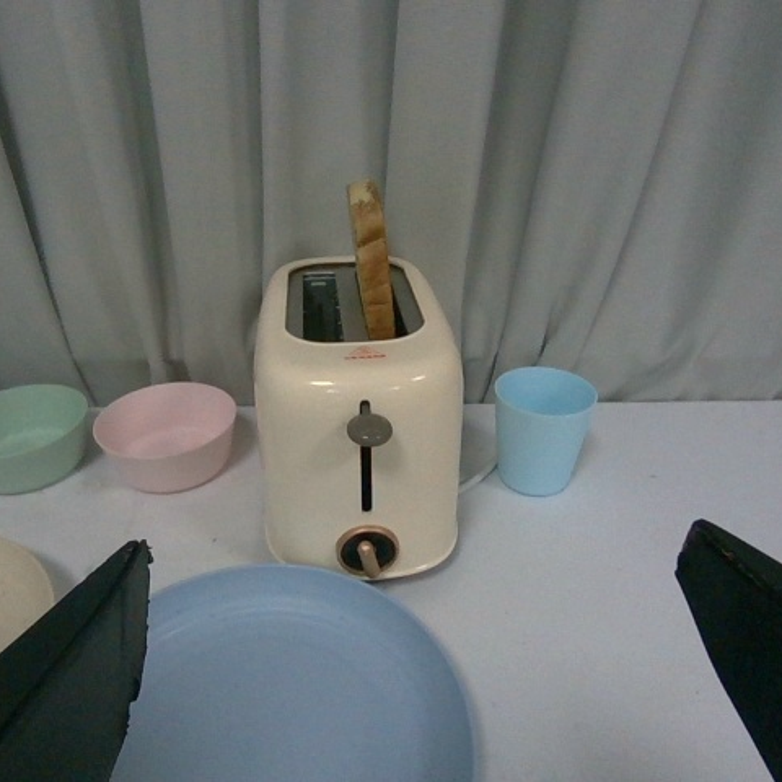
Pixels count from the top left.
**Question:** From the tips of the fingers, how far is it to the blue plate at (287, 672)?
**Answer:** The blue plate at (287, 672) is 30.8 cm away.

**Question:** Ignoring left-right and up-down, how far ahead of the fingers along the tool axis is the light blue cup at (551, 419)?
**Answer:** Around 31.8 cm forward.

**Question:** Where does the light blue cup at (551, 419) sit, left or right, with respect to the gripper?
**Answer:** Right, that's it.

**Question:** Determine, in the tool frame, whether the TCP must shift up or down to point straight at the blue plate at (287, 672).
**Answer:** Shift down.

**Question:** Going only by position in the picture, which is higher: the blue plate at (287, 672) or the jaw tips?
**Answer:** The jaw tips are higher in the picture.

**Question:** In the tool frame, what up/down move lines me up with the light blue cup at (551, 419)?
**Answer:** Go 17.4 cm down.

